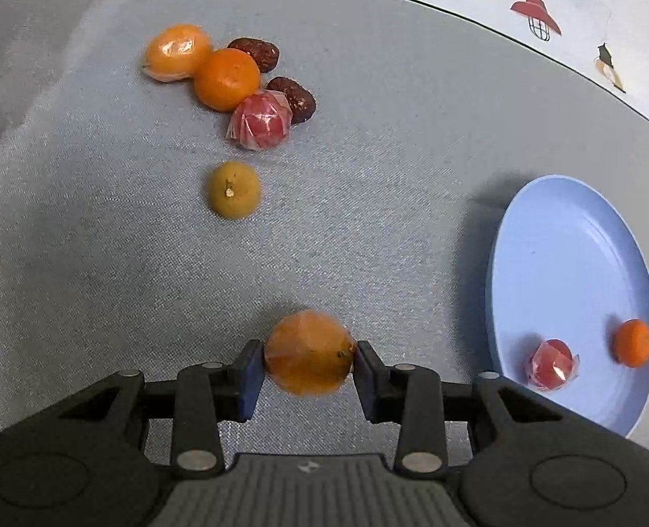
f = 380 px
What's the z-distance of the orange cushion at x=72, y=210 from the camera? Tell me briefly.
I can't spot any orange cushion.
